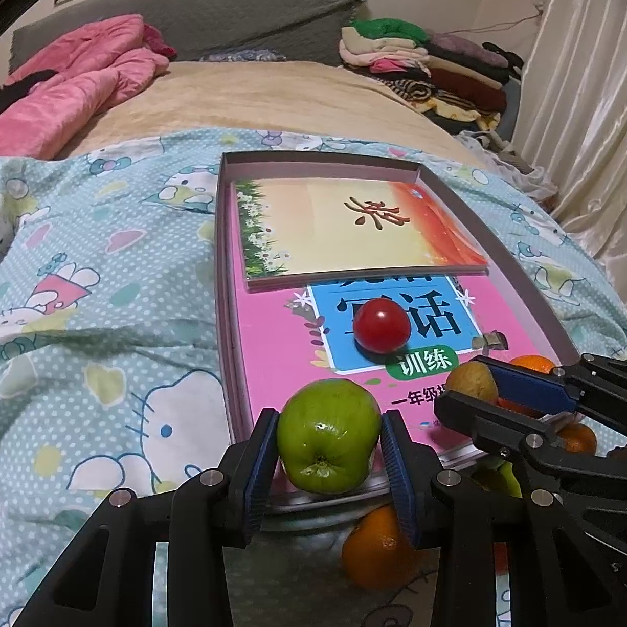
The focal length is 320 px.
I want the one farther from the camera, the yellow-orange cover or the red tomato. the yellow-orange cover
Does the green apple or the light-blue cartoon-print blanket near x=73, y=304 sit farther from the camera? the light-blue cartoon-print blanket
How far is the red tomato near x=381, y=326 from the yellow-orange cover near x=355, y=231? 0.105 meters
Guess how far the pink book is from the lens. 0.170 meters
